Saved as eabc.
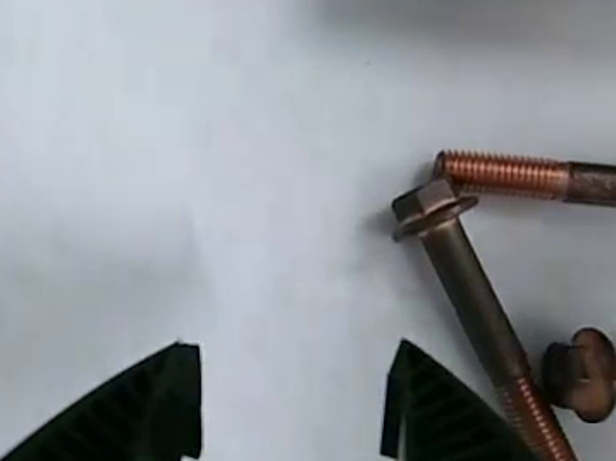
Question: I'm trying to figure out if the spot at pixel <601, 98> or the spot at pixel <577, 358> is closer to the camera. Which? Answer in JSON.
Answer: {"result": "spot at pixel <577, 358>"}

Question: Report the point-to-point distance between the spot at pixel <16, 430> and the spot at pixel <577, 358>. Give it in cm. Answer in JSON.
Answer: {"result_cm": 12.7}

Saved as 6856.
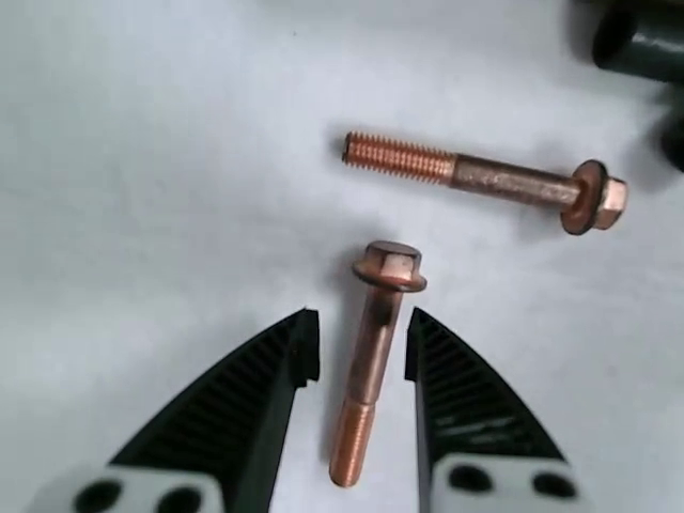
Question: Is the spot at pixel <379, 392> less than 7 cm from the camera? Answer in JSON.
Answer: {"result": false}

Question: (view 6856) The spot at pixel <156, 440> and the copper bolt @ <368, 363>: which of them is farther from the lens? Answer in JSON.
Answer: {"result": "copper bolt @ <368, 363>"}

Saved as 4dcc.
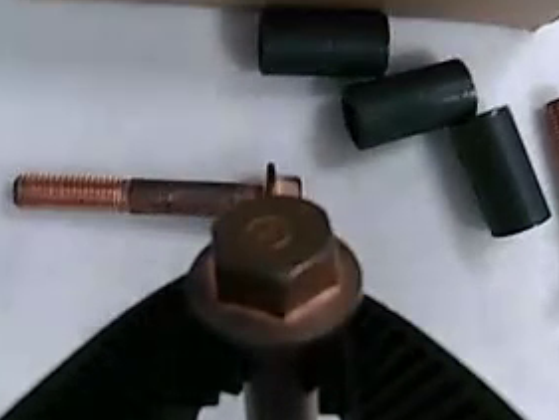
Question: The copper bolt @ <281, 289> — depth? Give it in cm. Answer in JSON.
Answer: {"result_cm": 11.2}

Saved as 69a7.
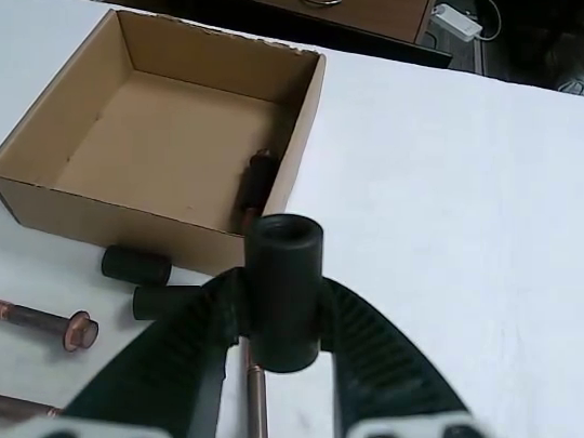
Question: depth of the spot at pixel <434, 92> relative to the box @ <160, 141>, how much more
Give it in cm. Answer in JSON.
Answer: {"result_cm": 5.1}

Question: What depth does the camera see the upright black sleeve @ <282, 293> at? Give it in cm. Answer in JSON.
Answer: {"result_cm": 12.1}

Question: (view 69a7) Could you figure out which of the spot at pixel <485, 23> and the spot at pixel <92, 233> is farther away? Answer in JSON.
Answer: {"result": "spot at pixel <485, 23>"}

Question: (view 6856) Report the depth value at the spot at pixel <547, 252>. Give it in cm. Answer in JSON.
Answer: {"result_cm": 14.4}

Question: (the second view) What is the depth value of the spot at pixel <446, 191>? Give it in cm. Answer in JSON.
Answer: {"result_cm": 13.9}

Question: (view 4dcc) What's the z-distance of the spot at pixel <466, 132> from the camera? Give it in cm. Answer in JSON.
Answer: {"result_cm": 25.1}

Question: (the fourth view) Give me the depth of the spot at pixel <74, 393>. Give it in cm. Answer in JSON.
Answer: {"result_cm": 24.4}

